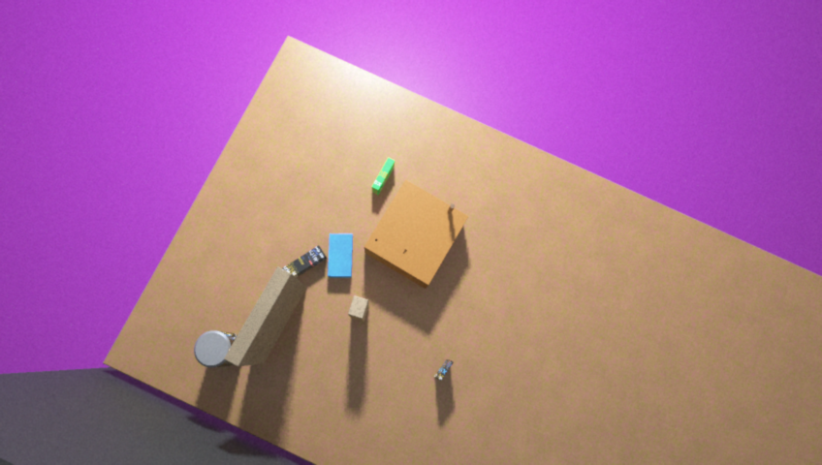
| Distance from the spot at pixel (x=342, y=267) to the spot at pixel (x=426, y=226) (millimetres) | 194 |
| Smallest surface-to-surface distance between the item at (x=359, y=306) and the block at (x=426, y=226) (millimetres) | 89 |
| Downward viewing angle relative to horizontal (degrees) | 78 |
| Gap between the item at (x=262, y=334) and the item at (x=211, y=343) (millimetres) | 18 |
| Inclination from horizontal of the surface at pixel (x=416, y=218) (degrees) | 0 |
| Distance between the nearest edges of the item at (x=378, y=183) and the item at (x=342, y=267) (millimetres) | 106 |
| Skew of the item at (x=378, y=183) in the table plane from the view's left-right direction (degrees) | 62 |
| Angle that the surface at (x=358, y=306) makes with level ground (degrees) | 0 |
